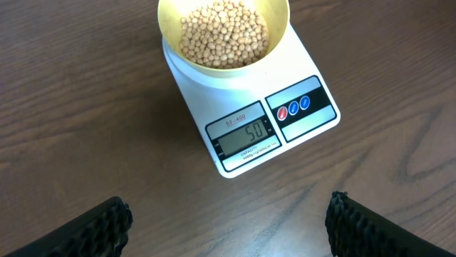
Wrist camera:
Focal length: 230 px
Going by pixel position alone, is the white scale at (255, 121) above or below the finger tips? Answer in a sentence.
The white scale at (255, 121) appears above the finger tips in the picture.
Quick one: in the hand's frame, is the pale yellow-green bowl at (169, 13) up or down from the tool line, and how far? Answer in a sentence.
The pale yellow-green bowl is 7.4 centimetres up.
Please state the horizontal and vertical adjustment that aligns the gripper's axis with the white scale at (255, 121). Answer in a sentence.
The gripper should go 2.8 centimetres to the right and 3.1 centimetres down.
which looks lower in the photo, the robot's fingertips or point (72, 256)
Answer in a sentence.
In the photo, point (72, 256) appears lower than the robot's fingertips.
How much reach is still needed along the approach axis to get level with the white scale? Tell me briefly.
Something like 15.9 centimetres.
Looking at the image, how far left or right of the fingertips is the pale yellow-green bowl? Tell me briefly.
About 5.6 centimetres to the left.
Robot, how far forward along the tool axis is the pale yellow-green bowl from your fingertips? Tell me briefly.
Approximately 17.2 centimetres.
